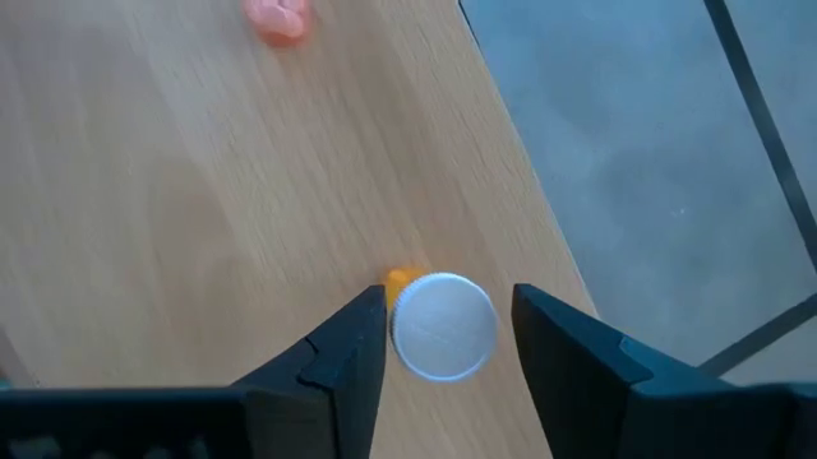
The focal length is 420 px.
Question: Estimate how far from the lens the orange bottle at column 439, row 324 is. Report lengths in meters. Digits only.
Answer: 0.098

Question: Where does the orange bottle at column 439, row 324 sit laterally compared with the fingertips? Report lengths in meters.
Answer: 0.005 left

